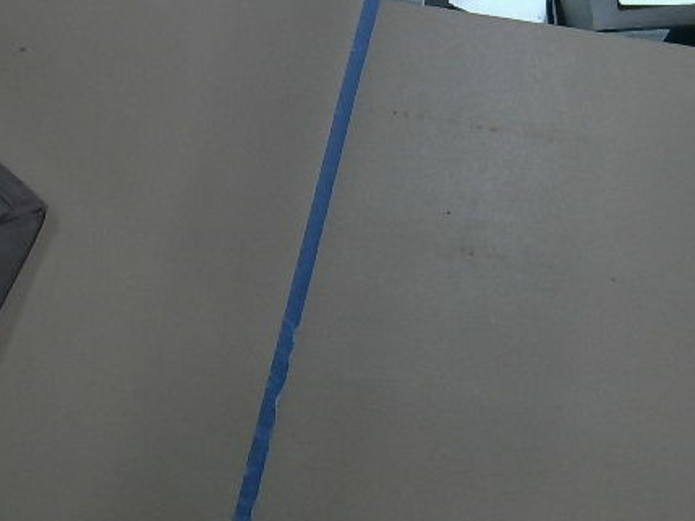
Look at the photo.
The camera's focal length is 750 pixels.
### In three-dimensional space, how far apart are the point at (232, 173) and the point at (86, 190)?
3.6 inches

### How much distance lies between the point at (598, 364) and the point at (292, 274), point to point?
7.1 inches

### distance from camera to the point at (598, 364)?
16.6 inches

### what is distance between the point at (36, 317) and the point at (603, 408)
12.9 inches

